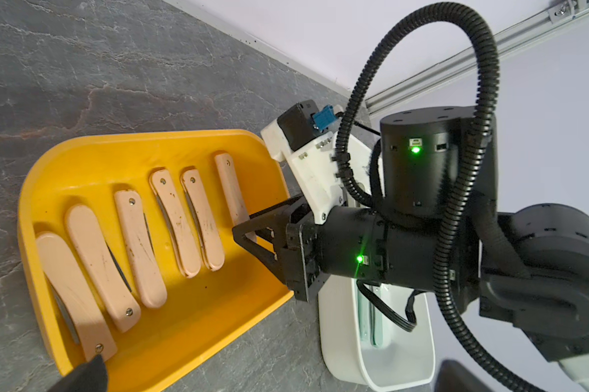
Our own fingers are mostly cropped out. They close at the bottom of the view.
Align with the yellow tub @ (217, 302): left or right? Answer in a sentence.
I'd say left.

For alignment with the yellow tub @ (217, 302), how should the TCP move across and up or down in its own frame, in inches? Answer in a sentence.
Go 1.6 in left and 6.1 in down.

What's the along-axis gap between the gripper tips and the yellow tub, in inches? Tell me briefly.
7.4 in or so.

